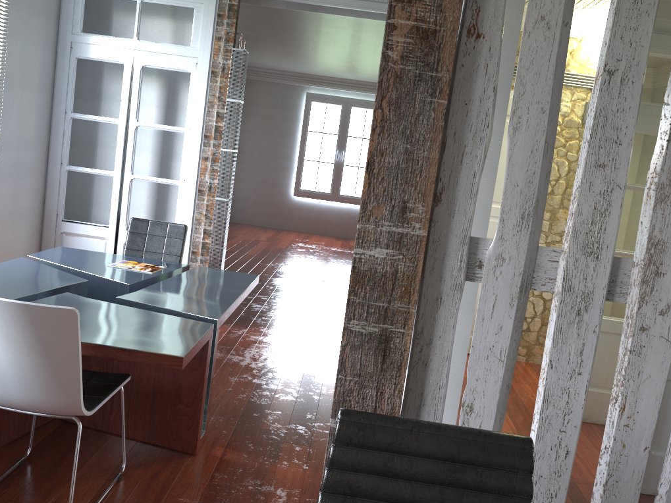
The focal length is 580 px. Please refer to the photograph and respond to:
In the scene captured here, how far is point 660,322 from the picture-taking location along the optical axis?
1.52 meters

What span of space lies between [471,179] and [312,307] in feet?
15.2

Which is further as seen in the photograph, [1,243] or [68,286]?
[1,243]

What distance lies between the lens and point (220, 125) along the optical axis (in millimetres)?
4638

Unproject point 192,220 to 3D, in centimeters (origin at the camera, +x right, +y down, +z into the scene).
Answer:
(-117, -25, 478)

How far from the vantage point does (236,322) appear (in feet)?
16.9

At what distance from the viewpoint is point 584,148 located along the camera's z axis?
1.47 meters

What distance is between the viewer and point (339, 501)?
125 cm

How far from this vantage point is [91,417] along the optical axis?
3054 millimetres

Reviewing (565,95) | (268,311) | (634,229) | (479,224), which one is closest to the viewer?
(479,224)

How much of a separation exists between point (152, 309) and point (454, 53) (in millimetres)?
2228

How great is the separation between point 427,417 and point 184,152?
144 inches

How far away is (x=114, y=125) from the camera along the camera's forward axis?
16.6 feet

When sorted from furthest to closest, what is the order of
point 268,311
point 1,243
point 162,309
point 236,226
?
1. point 236,226
2. point 268,311
3. point 1,243
4. point 162,309

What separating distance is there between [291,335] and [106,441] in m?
2.20

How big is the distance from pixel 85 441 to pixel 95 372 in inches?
20.3

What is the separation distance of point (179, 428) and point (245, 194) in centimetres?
867

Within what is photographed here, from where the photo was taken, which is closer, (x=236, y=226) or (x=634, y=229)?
(x=634, y=229)

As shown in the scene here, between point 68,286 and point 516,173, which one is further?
point 68,286

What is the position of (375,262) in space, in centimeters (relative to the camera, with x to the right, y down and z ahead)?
(10, 3, 149)

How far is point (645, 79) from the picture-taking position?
6479 mm

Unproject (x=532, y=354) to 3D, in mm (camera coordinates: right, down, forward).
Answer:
(1718, 897, 5147)

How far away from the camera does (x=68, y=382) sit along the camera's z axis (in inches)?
84.0
